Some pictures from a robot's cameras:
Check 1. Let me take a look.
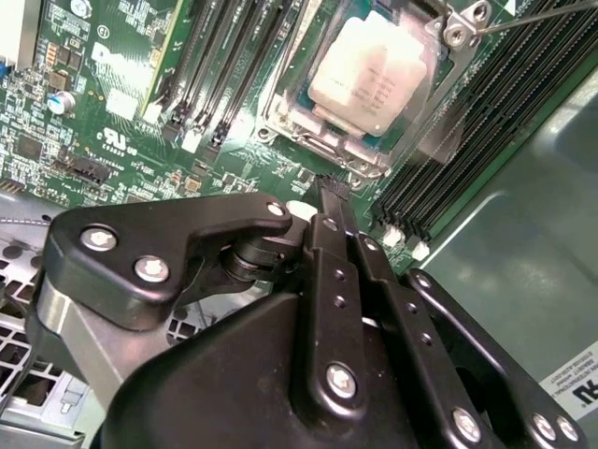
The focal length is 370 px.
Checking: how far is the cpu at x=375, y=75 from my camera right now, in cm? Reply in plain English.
The estimated depth of the cpu at x=375, y=75 from the camera is 16.3 centimetres.
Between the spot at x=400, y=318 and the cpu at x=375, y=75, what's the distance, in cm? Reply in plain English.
The straight-line distance between the spot at x=400, y=318 and the cpu at x=375, y=75 is 11.5 centimetres.
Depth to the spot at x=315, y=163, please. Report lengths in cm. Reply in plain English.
The spot at x=315, y=163 appears at a camera distance of 19.5 centimetres.
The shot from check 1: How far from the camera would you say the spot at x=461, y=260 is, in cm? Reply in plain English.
In camera coordinates, the spot at x=461, y=260 has a depth of 19.9 centimetres.
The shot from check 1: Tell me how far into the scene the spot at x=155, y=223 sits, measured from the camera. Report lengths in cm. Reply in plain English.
Seen from the camera, the spot at x=155, y=223 lies at a depth of 8.3 centimetres.
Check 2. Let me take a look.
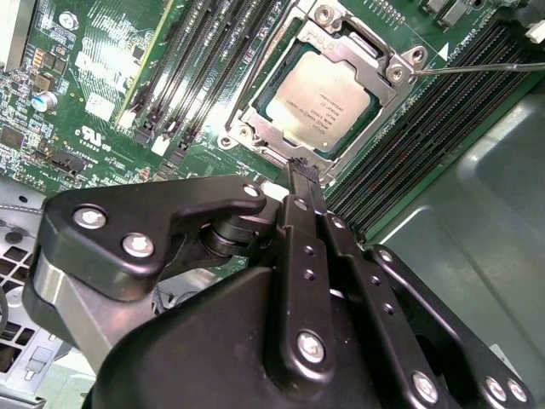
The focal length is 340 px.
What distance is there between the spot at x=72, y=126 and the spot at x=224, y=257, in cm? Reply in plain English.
From the spot at x=72, y=126 to the spot at x=224, y=257 it is 13.4 centimetres.
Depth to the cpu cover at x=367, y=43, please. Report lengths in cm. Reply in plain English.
Measured from the camera, the cpu cover at x=367, y=43 is 16.0 centimetres away.
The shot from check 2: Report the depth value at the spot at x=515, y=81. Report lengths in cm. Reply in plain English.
Along the camera's viewing axis, the spot at x=515, y=81 is 17.3 centimetres out.
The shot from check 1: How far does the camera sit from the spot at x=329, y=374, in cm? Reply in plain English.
The spot at x=329, y=374 is at a depth of 6.3 centimetres.
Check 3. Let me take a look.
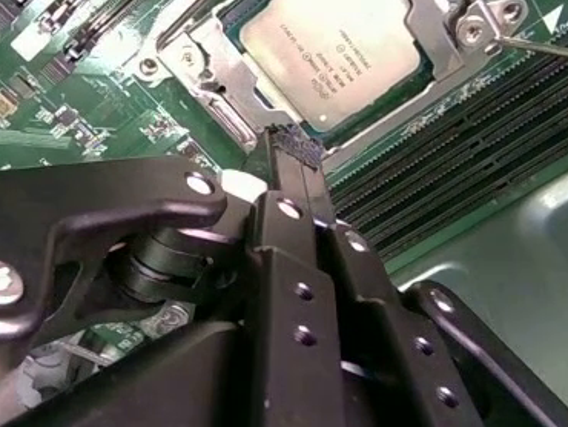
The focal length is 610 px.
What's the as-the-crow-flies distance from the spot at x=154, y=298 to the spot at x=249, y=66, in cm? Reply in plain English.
The spot at x=154, y=298 and the spot at x=249, y=66 sit about 9.1 centimetres from each other.
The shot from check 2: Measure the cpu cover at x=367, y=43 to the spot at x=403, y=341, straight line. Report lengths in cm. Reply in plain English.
The straight-line distance between the cpu cover at x=367, y=43 and the spot at x=403, y=341 is 13.8 centimetres.
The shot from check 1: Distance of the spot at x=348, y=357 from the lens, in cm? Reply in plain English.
The camera sees the spot at x=348, y=357 at a depth of 6.9 centimetres.
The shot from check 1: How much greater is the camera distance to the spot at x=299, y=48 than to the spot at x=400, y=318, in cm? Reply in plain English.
With the spot at x=400, y=318 set to zero depth, the spot at x=299, y=48 sits at 7.3 centimetres.
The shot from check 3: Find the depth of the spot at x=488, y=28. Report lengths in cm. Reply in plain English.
The spot at x=488, y=28 is at a depth of 18.1 centimetres.
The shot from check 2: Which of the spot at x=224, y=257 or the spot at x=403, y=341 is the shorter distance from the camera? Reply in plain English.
Of the spot at x=224, y=257 and the spot at x=403, y=341, the shallower in depth is the spot at x=403, y=341.
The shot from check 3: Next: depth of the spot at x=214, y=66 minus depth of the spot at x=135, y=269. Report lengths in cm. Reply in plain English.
Measured from the camera, the spot at x=214, y=66 sits behind the spot at x=135, y=269 by 7.0 centimetres.
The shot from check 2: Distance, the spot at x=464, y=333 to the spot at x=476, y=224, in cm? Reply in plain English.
Taking depth into account, the spot at x=464, y=333 and the spot at x=476, y=224 are 9.6 centimetres apart.
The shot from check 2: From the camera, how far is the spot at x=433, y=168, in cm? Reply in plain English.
The camera is separated from the spot at x=433, y=168 by 19.9 centimetres.
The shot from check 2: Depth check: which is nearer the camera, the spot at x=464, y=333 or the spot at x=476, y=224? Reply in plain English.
Looking at the spot at x=464, y=333 and the spot at x=476, y=224, what sits nearer the lens is the spot at x=464, y=333.
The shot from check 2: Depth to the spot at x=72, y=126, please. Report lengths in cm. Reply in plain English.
The z-distance from the camera to the spot at x=72, y=126 is 18.6 centimetres.
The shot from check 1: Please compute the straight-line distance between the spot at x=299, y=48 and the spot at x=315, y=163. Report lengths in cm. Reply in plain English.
As the crow flies, the spot at x=299, y=48 to the spot at x=315, y=163 is 5.7 centimetres.
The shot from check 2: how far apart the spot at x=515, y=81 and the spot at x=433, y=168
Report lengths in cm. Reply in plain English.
The real-world distance between the spot at x=515, y=81 and the spot at x=433, y=168 is approximately 5.9 centimetres.
